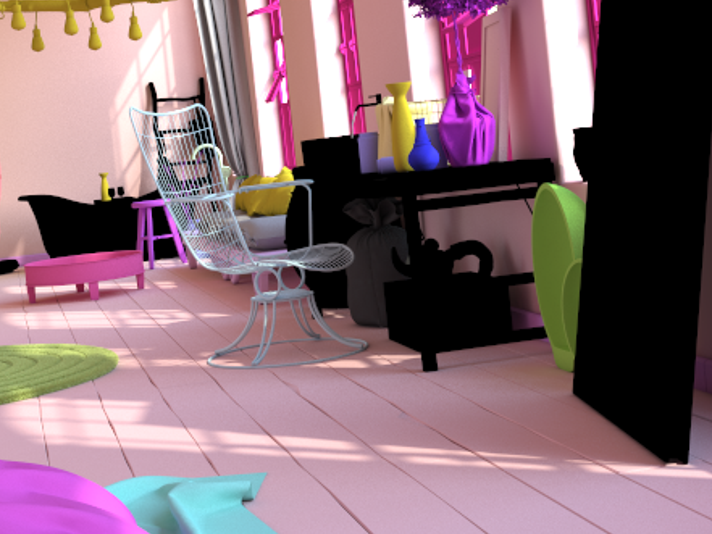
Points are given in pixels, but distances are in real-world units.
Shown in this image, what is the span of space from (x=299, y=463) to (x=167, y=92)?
10.7 meters

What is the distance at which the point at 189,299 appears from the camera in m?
9.70

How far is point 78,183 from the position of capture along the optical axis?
47.9ft

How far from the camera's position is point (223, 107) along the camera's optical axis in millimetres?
12956

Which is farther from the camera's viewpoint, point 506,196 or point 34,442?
point 506,196

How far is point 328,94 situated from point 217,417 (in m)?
5.19

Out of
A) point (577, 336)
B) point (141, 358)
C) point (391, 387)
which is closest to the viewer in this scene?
point (577, 336)

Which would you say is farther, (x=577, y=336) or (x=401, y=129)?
(x=401, y=129)

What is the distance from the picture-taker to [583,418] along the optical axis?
4.73 m

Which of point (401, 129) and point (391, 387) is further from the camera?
point (401, 129)

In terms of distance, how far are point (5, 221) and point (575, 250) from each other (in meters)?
10.1

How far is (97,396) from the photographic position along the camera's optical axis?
613 centimetres

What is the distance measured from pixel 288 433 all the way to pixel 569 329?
1.16m

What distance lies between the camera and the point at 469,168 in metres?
5.92

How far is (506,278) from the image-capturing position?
5.99 m

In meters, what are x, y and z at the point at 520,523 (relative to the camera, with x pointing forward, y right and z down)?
(3.61, 0.40, 0.63)

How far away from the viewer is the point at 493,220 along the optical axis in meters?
6.93

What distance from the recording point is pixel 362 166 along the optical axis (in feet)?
23.1

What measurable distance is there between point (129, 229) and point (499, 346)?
25.1ft

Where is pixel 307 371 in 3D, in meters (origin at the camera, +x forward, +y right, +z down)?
(6.21, -0.21, 0.45)

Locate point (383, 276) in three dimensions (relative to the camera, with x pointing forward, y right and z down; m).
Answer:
(7.33, 0.14, 0.05)

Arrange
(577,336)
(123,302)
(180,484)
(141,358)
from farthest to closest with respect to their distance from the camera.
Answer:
(123,302)
(141,358)
(577,336)
(180,484)

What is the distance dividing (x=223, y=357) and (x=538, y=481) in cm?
311
